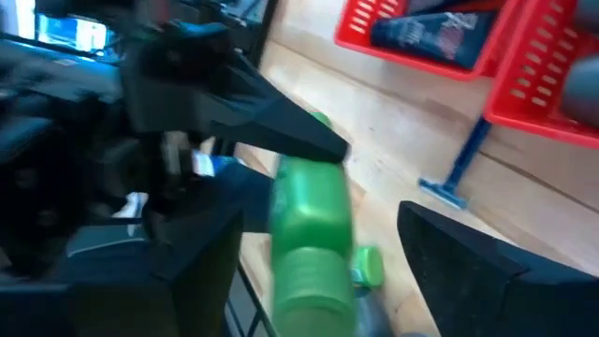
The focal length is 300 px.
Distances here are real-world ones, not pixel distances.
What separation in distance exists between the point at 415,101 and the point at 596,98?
14.1 cm

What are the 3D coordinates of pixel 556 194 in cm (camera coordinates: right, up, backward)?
(16.7, -1.7, -19.5)

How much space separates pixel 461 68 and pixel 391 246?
0.557 feet

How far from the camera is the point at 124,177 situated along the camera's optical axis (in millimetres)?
125

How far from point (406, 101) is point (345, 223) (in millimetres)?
238

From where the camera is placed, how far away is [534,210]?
0.667 feet

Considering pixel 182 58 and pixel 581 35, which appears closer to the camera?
pixel 182 58

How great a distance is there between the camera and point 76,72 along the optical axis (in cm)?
13.7

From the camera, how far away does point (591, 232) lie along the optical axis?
18.0 cm

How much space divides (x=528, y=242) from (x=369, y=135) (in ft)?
0.557

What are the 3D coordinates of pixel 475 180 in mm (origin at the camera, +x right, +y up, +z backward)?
(139, -10, -235)

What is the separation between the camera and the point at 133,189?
0.443 feet

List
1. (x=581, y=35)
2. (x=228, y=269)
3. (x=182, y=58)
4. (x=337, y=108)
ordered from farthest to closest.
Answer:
1. (x=337, y=108)
2. (x=581, y=35)
3. (x=182, y=58)
4. (x=228, y=269)

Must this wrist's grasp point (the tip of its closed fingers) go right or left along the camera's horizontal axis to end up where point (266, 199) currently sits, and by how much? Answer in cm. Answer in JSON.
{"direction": "left", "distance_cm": 2.6}

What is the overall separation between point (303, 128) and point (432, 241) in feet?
0.190

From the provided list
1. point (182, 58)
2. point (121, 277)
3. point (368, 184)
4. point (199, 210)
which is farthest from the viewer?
point (368, 184)

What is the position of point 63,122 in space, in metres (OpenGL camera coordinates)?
(-0.089, 0.017, -0.114)

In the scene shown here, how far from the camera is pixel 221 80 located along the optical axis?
13.0 cm

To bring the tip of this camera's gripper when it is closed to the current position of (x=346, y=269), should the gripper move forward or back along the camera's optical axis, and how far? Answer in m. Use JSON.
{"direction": "back", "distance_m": 0.028}

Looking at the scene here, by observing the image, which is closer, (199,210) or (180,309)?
(180,309)

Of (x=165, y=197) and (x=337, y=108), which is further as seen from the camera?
(x=337, y=108)

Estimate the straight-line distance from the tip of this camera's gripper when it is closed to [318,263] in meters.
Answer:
0.034

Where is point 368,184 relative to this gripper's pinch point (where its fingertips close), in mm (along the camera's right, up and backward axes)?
(64, 0, -215)

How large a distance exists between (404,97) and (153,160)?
0.778ft

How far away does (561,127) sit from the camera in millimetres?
160

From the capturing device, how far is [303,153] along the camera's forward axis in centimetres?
11.2

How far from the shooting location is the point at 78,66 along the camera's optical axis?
14.1cm
